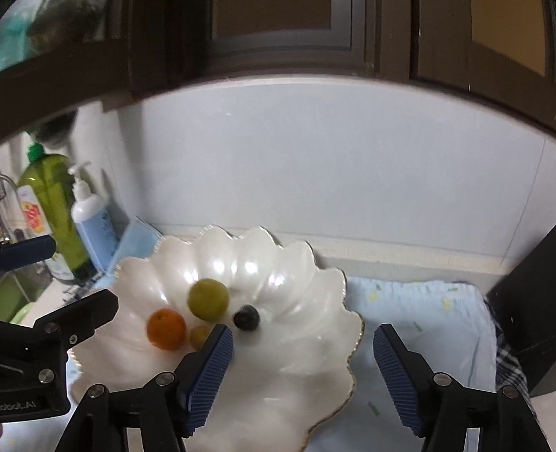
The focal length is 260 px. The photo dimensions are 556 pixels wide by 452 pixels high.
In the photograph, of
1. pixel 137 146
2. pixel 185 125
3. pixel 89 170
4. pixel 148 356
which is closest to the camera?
pixel 148 356

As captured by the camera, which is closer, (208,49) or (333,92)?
(333,92)

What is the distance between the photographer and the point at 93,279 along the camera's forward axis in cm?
34.3

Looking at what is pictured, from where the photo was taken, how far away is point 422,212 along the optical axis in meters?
0.269

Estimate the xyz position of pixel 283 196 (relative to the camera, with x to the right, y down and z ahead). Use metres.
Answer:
(0.006, -0.035, 0.303)

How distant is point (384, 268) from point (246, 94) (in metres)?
0.262

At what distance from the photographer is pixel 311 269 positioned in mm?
269

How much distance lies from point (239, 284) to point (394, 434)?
238mm

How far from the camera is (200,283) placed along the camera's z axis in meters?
0.262

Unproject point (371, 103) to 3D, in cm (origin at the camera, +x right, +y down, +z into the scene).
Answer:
(8.8, -12.5, 22.4)

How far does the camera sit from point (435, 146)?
0.744ft

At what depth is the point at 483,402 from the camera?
0.048 m

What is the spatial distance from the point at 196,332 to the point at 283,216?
0.552ft

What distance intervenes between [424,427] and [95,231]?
0.426 meters

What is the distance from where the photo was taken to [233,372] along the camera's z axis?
215 mm

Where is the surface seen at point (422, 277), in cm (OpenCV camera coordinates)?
(18.7, 6.3, 29.1)

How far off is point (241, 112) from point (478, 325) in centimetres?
35.4

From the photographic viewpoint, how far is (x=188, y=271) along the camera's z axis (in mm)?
315

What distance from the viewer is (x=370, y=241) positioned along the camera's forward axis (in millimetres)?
307

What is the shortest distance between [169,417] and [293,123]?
0.858 feet

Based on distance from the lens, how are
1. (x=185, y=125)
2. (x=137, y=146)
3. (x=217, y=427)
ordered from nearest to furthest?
(x=217, y=427) < (x=185, y=125) < (x=137, y=146)

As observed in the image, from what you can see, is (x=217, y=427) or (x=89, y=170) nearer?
(x=217, y=427)

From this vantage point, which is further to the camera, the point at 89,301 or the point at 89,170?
the point at 89,170
